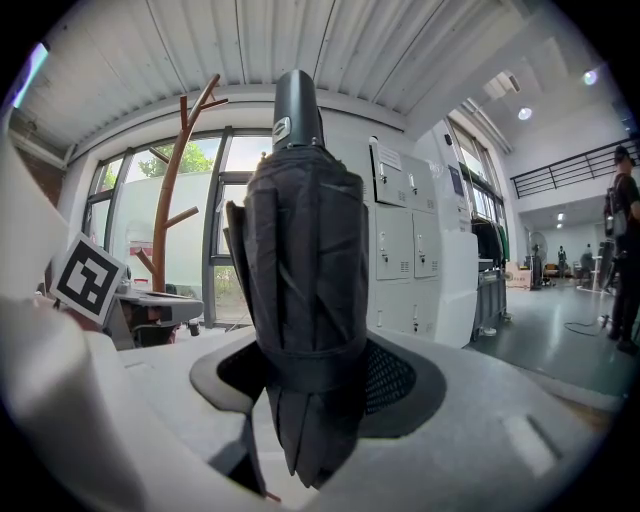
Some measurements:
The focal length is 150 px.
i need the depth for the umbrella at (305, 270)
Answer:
I'd estimate 62 millimetres.
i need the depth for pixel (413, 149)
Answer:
I'd estimate 1475 millimetres.
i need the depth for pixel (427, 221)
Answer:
I'd estimate 895 millimetres.
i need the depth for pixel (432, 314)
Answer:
I'd estimate 886 millimetres.
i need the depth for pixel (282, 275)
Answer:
I'd estimate 64 millimetres.
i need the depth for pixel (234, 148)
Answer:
I'd estimate 1366 millimetres.
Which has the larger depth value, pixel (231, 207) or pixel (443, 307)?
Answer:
Probably pixel (443, 307).
